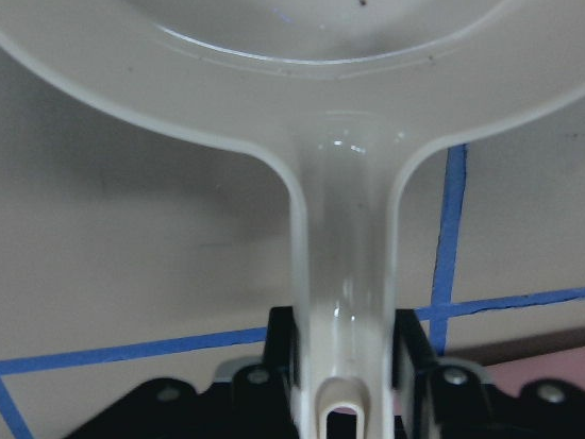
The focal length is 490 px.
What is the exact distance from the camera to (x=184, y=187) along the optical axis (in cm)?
20.6

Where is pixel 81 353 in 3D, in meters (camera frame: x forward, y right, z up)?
(0.240, -0.102, -0.065)

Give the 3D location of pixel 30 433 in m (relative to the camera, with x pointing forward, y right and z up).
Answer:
(0.259, -0.137, -0.112)

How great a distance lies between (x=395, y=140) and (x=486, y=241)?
0.400 feet

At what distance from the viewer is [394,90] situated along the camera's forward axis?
0.509 feet

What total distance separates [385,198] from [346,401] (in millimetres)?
62

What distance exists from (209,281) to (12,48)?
139 millimetres

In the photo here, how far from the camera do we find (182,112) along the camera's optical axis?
12.6 centimetres

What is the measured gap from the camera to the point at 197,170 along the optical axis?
0.667ft

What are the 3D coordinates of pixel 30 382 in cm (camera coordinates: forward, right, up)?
(24.4, -12.9, -8.0)

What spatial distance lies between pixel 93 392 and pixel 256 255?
113 mm

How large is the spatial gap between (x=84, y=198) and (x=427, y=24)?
0.484 ft

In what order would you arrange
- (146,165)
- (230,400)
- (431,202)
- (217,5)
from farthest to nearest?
(431,202)
(146,165)
(217,5)
(230,400)

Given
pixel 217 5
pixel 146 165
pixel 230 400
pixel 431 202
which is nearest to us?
pixel 230 400

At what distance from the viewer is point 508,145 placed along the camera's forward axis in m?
0.22

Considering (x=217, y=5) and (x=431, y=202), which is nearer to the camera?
(x=217, y=5)

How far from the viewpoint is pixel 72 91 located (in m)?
0.11

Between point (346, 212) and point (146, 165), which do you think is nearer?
point (346, 212)

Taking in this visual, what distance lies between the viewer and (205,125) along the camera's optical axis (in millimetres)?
125

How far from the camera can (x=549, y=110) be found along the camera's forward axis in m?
0.13

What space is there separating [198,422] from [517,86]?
119mm

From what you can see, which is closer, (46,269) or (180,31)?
(180,31)

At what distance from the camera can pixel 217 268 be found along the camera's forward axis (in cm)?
22.6
